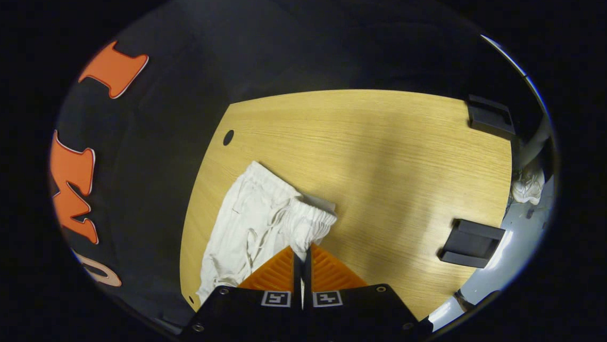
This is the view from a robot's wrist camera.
Input: Guess how far the spot at pixel column 382, row 261 is from the lens. Use a full sentence.
Output: The spot at pixel column 382, row 261 sits 165 mm from the camera.
Input: What is the distance between the camera and the table at pixel column 383, row 152? Use a full sentence.
Output: The table at pixel column 383, row 152 appears at a camera distance of 218 mm.
Input: How far does the spot at pixel column 247, row 188 lie from the point of view of this shot? Use a full sentence.
Output: The depth of the spot at pixel column 247, row 188 is 326 mm.
Input: What is the distance between the camera and the spot at pixel column 338, row 161? Use a full sentence.
Output: The range from the camera to the spot at pixel column 338, row 161 is 252 mm.
Input: For this photo, is the spot at pixel column 295, row 227 or the spot at pixel column 430, row 121 closer to the camera? Use a full sentence.
Output: Between the spot at pixel column 295, row 227 and the spot at pixel column 430, row 121, the lens is nearest to the spot at pixel column 295, row 227.
